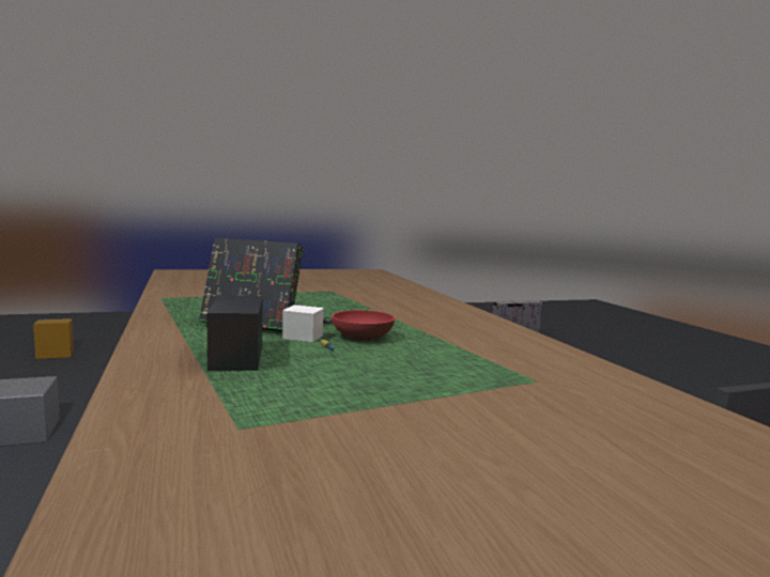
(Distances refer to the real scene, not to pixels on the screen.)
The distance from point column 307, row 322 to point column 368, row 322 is 11.3 centimetres.
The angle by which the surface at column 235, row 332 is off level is 90 deg.
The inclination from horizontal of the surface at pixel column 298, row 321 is 90 deg.
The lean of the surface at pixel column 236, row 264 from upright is 21 deg.
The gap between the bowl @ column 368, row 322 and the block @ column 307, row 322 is 1.2 centimetres.
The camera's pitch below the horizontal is 9 deg.
